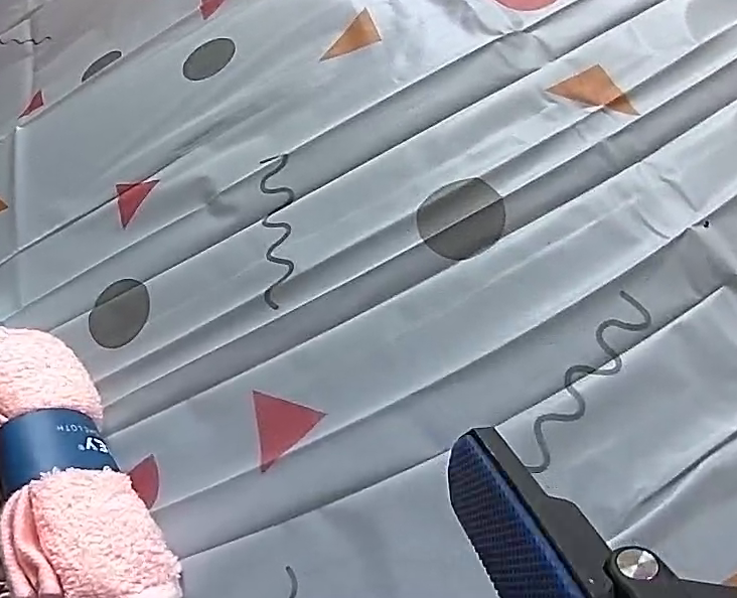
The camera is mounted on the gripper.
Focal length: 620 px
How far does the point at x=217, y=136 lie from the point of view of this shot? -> 263mm, roughly.
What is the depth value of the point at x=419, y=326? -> It's roughly 197mm from the lens.
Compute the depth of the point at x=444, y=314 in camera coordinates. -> That's 196mm.
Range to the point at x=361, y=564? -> Depth: 169mm.
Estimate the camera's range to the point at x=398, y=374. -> I'd say 192mm.
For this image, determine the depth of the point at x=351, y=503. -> 178mm, roughly.
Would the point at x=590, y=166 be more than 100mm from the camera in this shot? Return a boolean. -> True
